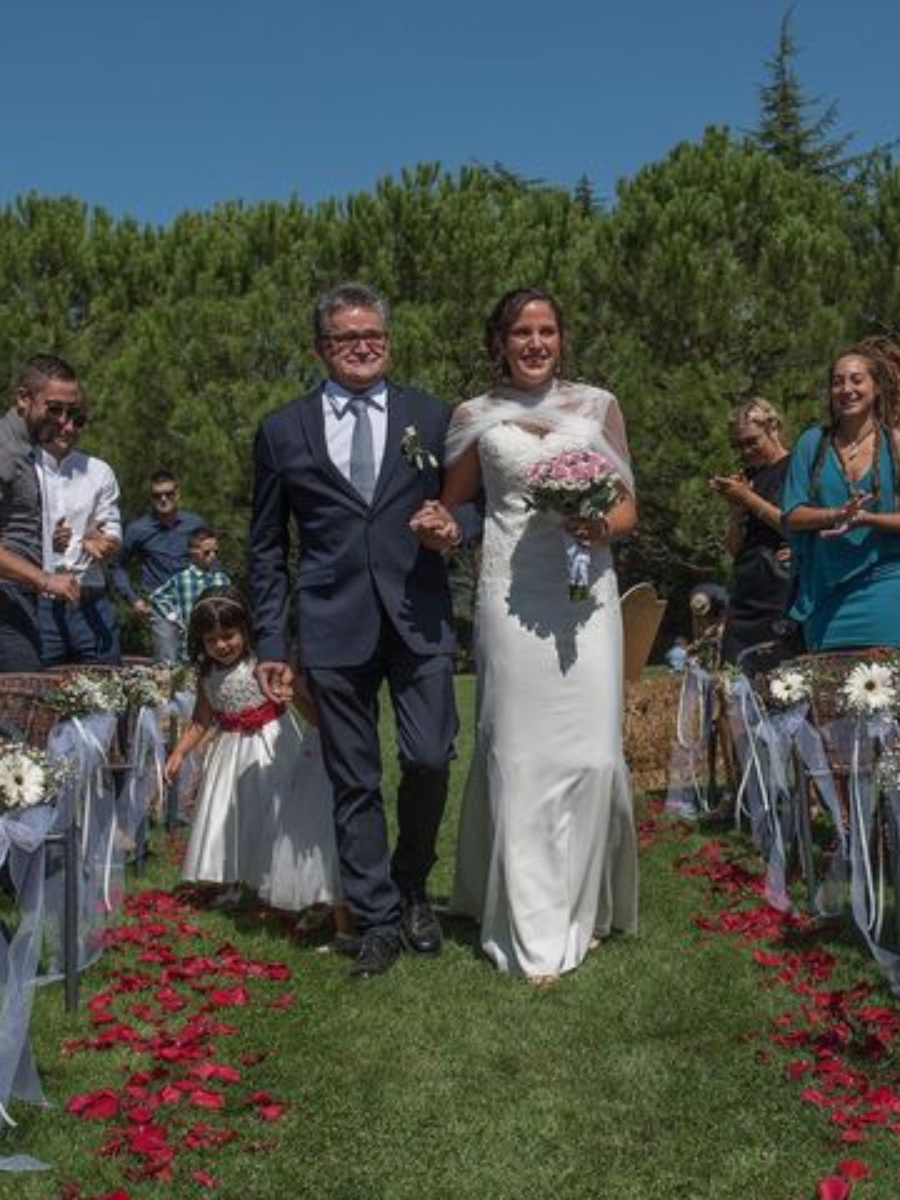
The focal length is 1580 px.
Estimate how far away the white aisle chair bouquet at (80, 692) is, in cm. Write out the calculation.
Edges: (44, 698), (123, 689)
Physical size ≈ 29.0 cm
Size in pixels = sqrt((123 - 44)^2 + (698 - 689)^2) = 80 px
Distance = focal length * physical size / size in pixels = 1580 * 29.0 / 80 = 572.8 cm
